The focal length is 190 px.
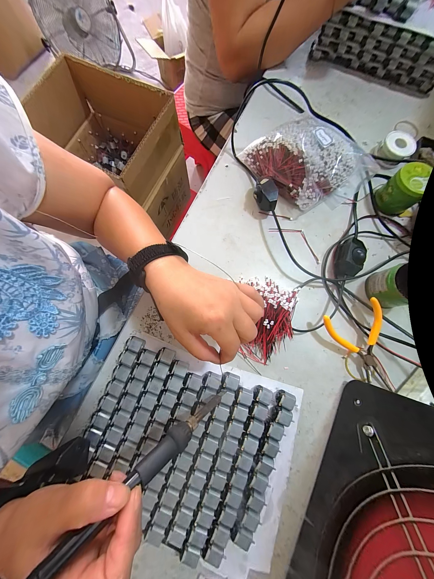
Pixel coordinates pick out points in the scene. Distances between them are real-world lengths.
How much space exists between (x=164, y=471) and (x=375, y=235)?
46.2 centimetres

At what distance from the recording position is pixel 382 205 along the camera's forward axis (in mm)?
329

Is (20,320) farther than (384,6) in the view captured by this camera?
No

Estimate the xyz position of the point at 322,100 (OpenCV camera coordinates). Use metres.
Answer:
(0.212, -0.378, 0.387)

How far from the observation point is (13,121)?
0.154m

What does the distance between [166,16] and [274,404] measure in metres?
2.198

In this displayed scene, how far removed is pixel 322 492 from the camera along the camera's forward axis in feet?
0.763

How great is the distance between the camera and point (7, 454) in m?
0.165

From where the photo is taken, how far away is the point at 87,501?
0.132 meters

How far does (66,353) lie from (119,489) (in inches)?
5.05

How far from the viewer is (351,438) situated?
0.230 metres

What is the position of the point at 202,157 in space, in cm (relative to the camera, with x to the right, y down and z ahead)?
(-6.2, -56.3, 82.6)

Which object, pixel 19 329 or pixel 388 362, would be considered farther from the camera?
pixel 388 362

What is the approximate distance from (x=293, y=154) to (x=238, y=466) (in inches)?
17.33

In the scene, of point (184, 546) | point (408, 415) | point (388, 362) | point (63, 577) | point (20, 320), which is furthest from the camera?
point (388, 362)

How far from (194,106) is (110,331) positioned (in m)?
0.680

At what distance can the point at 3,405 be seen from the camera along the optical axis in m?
0.164

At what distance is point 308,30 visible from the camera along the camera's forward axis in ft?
1.207

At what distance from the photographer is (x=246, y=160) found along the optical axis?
33.6 cm

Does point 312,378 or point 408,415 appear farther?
point 312,378

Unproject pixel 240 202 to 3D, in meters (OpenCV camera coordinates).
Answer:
(0.040, -0.149, 0.330)

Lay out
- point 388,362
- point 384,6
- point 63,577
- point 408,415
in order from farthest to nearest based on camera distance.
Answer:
1. point 384,6
2. point 388,362
3. point 408,415
4. point 63,577

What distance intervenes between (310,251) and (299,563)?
1.295 ft
